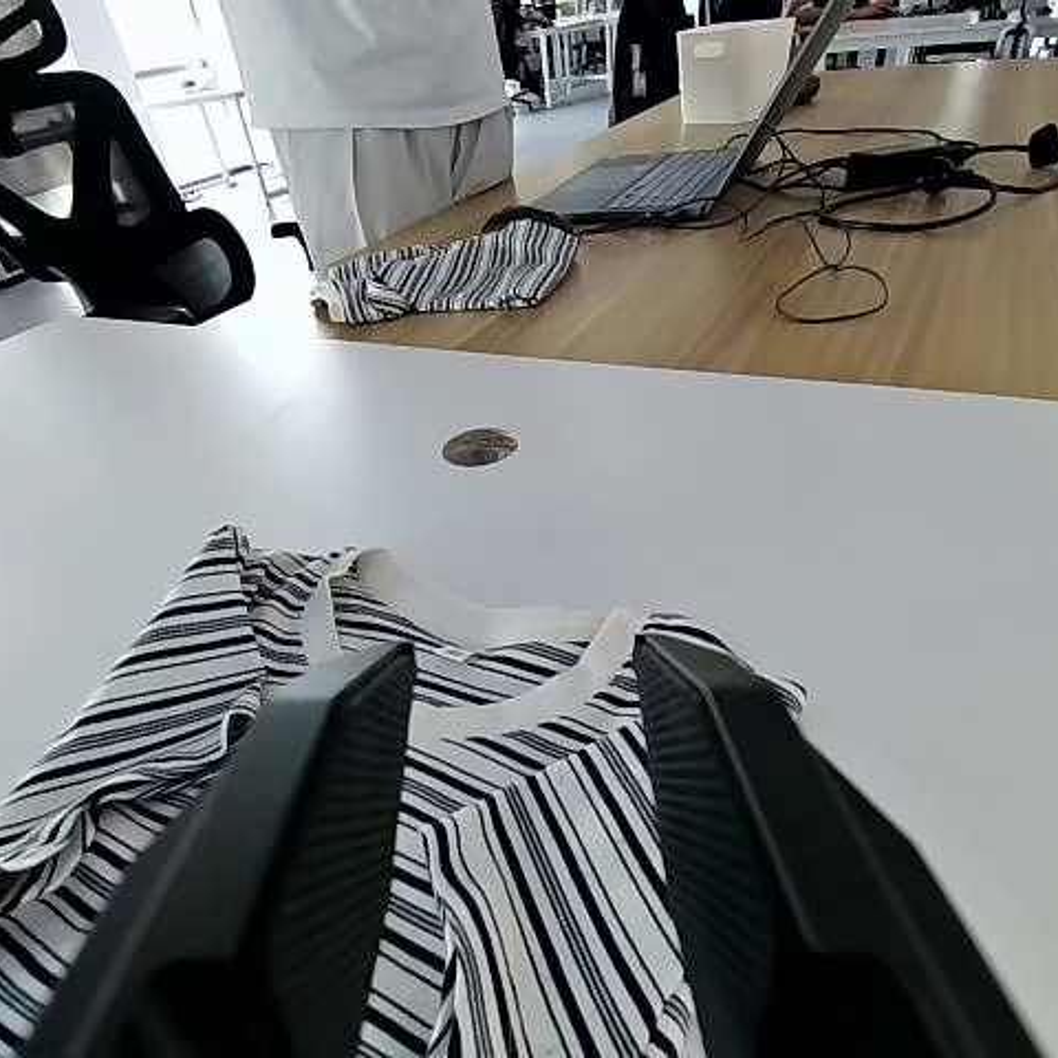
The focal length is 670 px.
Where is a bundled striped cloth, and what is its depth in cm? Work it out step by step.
Pixel: (508, 265)
Opposite edges: (326, 309), (575, 250)
Apparent size = sqrt((575 - 326)^2 + (309 - 250)^2) = 256 px
True size: about 24.0 cm
Depth = focal length * true size / apparent size = 670 * 24.0 / 256 = 62.8 cm
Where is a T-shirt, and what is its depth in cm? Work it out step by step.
Pixel: (327, 65)
Opposite edges: (239, 63), (499, 63)
Apparent size = 499 - 239 = 260 px
True size: about 30.8 cm
Depth = focal length * true size / apparent size = 670 * 30.8 / 260 = 79.4 cm
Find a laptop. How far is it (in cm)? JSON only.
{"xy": [684, 181], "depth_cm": 77.3}
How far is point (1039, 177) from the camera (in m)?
0.65
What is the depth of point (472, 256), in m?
0.64
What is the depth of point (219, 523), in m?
0.38
